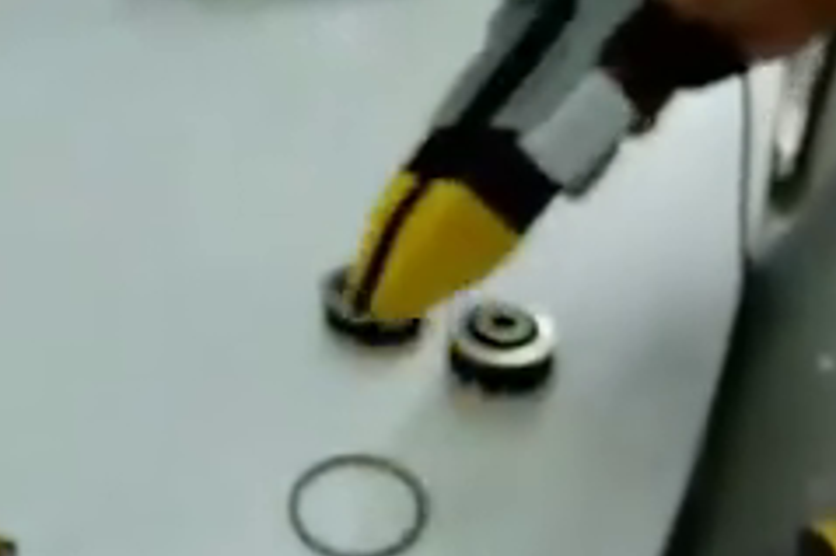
* **distance from camera to the small metal wheel at pixel 505,344 (inches):** 11
